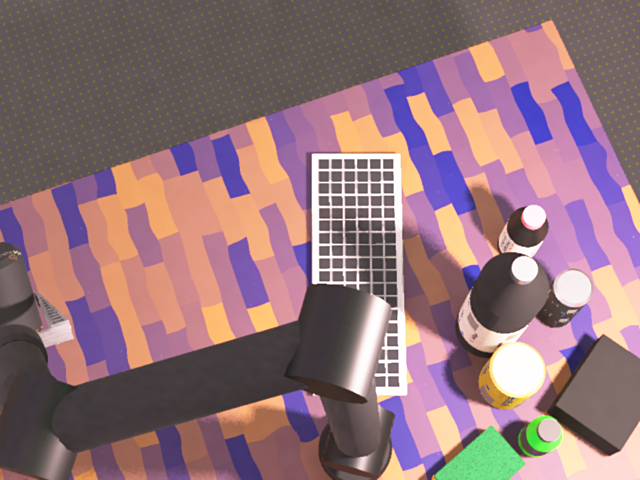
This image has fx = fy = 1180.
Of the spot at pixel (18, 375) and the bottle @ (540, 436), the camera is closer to the spot at pixel (18, 375).
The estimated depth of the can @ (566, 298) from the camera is 1.56 meters.
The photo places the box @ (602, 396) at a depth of 1.59 meters.
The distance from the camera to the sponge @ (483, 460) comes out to 1.59 meters.
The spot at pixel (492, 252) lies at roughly 1.72 meters from the camera.
